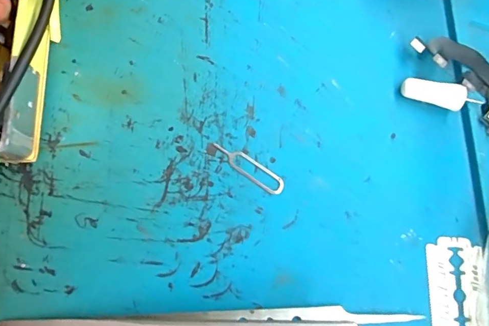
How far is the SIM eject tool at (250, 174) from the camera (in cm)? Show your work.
Edges: (212, 143), (282, 191)
True span across the view ~ 3.5 cm
Span in the image = sqrt((282 - 212)**2 + (191 - 143)**2) = 85 px
Focal length ~ 400 px
Distance = focal length * true span / span in the image = 400 * 3.5 / 85 = 16.5 cm
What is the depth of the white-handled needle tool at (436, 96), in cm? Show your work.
Edges: (399, 87), (483, 102)
True span across the view ~ 3.5 cm
Span in the image = sqrt((483 - 399)**2 + (102 - 87)**2) = 85 px
Distance = focal length * true span / span in the image = 400 * 3.5 / 85 = 16.5 cm
